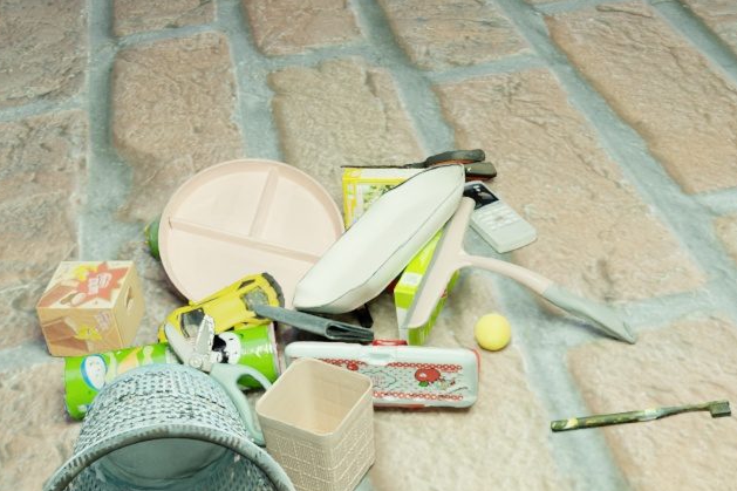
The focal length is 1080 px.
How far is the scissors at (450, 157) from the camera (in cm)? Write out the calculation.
Edges: (345, 166), (495, 176)
Actual size across the line of sight ≈ 20.0 cm
Size in the image = √((495 - 345)² + (176 - 166)²) = 150 px
Distance = focal length · actual size / size in the image = 1080 · 20.0 / 150 = 144.0 cm
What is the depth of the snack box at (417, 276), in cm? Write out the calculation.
Edges: (444, 232), (398, 322)
Actual size across the line of sight ≈ 11.8 cm
Size in the image = √((444 - 398)² + (322 - 232)²) = 101 px
Distance = focal length · actual size / size in the image = 1080 · 11.8 / 101 = 126.2 cm
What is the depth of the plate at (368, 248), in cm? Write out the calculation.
Edges: (457, 164), (315, 312)
Actual size across the line of sight ≈ 24.0 cm
Size in the image = √((457 - 315)² + (312 - 164)²) = 205 px
Distance = focal length · actual size / size in the image = 1080 · 24.0 / 205 = 126.4 cm
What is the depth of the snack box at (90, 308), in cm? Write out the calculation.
Edges: (36, 308), (145, 308)
Actual size across the line of sight ≈ 13.0 cm
Size in the image = 145 - 36 = 109 px
Distance = focal length · actual size / size in the image = 1080 · 13.0 / 109 = 128.8 cm
